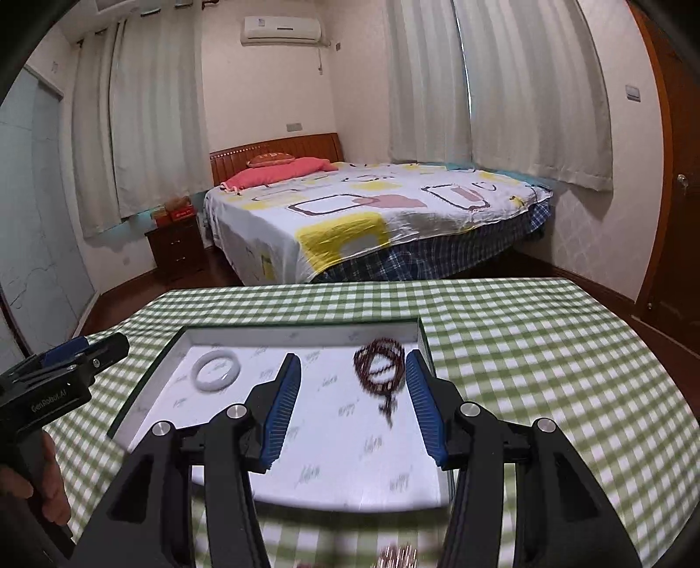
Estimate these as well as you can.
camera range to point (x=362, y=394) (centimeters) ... 25.7
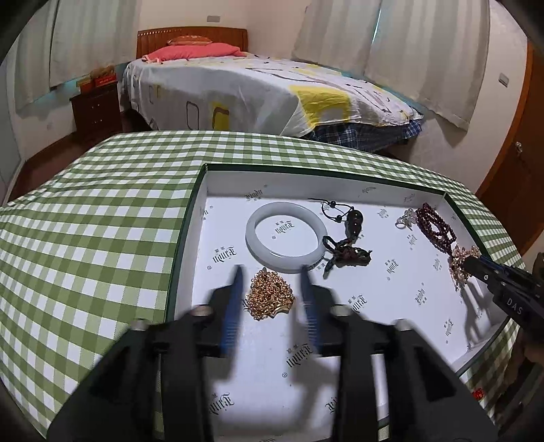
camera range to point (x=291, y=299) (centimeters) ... 13.8
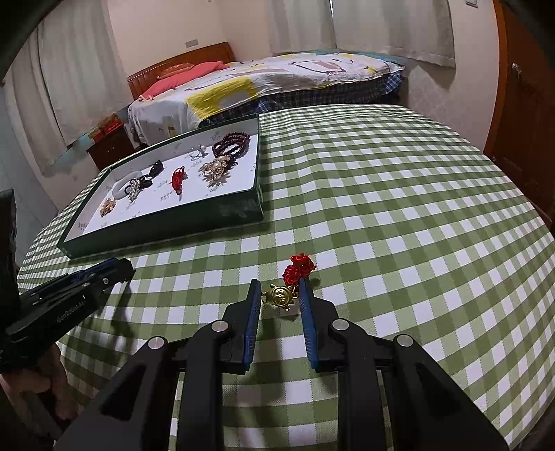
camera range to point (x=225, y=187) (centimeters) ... 23.1
